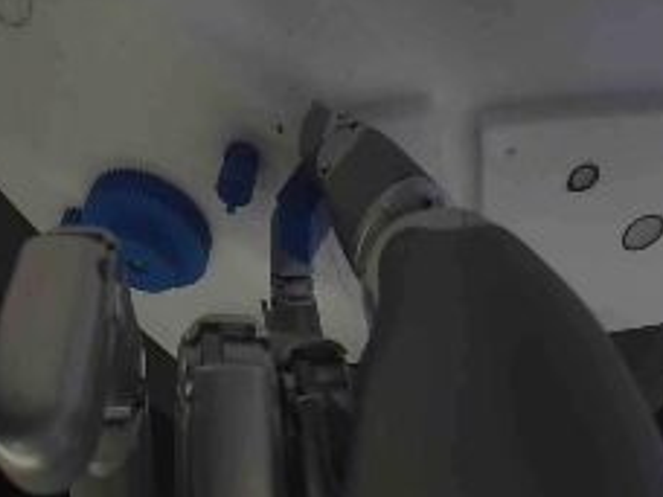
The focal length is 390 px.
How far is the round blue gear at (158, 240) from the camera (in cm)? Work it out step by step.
Real size ≈ 5.7 cm
Edge pixels: (103, 175), (194, 281)
Apparent size = √((194 - 103)² + (281 - 175)²) = 140 px
Depth = focal length · real size / apparent size = 390 · 5.7 / 140 = 15.9 cm
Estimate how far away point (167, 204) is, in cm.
14.6
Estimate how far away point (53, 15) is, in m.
0.091
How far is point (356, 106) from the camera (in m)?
0.125
